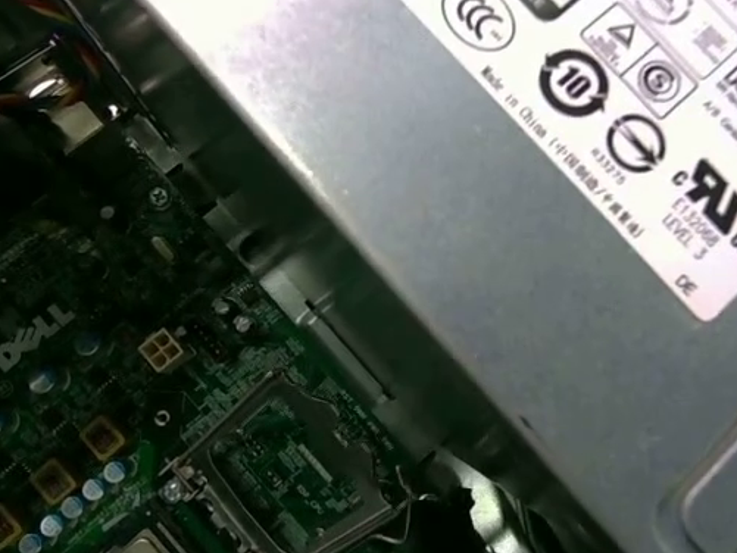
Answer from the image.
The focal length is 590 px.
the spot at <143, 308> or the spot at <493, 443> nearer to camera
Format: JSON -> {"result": "spot at <493, 443>"}
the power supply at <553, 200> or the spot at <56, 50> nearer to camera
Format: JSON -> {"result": "power supply at <553, 200>"}
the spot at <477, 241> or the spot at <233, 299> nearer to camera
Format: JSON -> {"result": "spot at <477, 241>"}
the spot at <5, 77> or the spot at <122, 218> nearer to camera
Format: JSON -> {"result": "spot at <5, 77>"}
